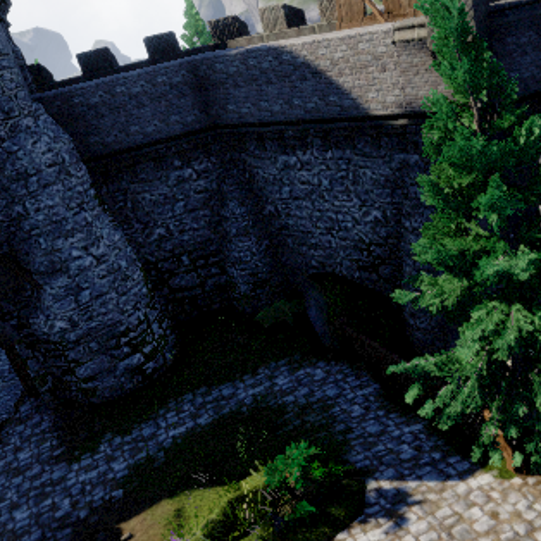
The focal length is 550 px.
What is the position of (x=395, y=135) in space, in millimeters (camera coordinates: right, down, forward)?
(4099, -4425, 17102)

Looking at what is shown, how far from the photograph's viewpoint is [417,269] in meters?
17.9

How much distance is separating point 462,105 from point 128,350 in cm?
1531

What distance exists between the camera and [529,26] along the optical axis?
13.6 meters

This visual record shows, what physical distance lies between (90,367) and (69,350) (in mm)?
953

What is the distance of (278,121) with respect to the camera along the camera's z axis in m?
19.1

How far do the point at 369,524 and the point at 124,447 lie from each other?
9.80 m

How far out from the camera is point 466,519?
11379 millimetres

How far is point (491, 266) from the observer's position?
9.86 metres

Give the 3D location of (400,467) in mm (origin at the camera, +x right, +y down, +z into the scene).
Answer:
(3163, 4575, 13352)

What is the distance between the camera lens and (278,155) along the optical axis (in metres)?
20.7

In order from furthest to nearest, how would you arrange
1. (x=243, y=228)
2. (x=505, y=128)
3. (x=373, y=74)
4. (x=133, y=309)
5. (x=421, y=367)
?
(x=243, y=228), (x=133, y=309), (x=373, y=74), (x=421, y=367), (x=505, y=128)

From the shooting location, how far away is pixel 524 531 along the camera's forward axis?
10.8 metres

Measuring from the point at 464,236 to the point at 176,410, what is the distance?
1200 cm

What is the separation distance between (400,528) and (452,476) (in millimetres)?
1916

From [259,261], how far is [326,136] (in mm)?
6534

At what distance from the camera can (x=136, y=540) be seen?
15.8 m

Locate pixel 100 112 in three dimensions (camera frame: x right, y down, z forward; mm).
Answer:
(-6105, -5912, 20629)

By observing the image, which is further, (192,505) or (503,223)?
(192,505)

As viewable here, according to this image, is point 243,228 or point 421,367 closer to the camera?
point 421,367

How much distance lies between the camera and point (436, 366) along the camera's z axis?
11.8m

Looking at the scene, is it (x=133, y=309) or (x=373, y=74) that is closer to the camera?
(x=373, y=74)

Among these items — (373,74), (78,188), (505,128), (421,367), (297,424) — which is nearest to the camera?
(505,128)
